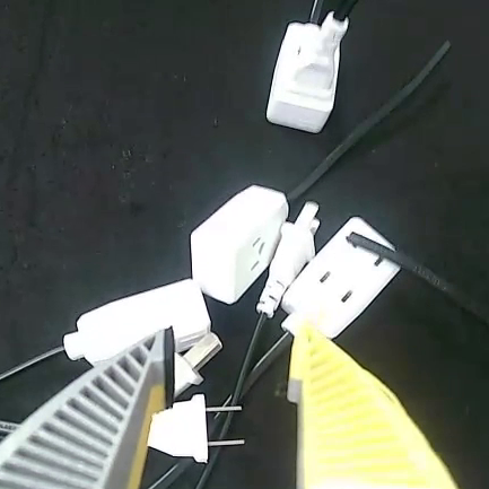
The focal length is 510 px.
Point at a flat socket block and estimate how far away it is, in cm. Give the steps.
Position in the image: (341, 277)
Edge pixels: (310, 262), (363, 310)
Apparent span = √((363 − 310)² + (310 − 262)²) = 72 px
Real span ≈ 2.9 cm
Depth = focal length × real span / apparent span = 510 × 2.9 / 72 = 20.5 cm
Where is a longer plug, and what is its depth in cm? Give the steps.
Position in the image: (139, 323)
Edge pixels: (66, 349), (205, 308)
Apparent span = √((205 − 66)² + (349 − 308)²) = 145 px
Real span ≈ 5.6 cm
Depth = focal length × real span / apparent span = 510 × 5.6 / 145 = 19.7 cm
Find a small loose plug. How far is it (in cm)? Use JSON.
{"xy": [177, 431], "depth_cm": 19.1}
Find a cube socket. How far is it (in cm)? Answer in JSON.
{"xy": [237, 239], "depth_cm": 20.0}
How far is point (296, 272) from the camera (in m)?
0.222
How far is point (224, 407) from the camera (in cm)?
21.0
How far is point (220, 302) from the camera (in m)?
0.227
